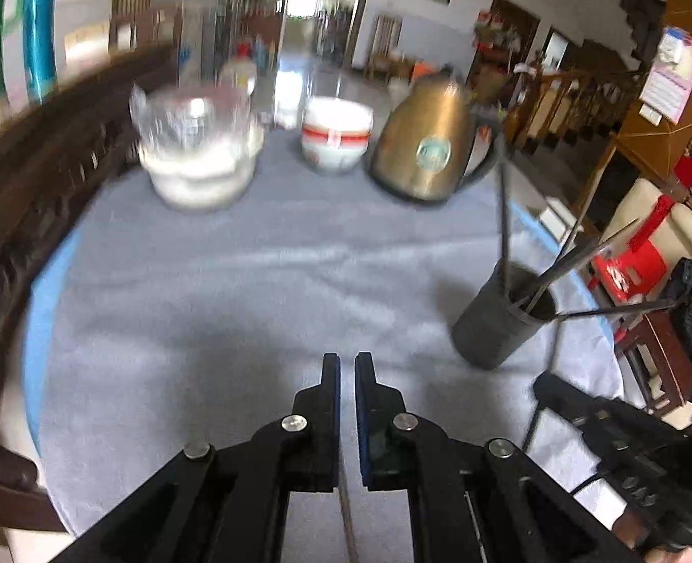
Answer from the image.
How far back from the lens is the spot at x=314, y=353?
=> 285 millimetres.
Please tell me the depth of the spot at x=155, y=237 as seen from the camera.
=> 338 millimetres.
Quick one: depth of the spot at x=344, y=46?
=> 3472 millimetres.
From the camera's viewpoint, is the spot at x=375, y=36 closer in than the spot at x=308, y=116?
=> Nope.
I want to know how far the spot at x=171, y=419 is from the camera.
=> 214 millimetres.
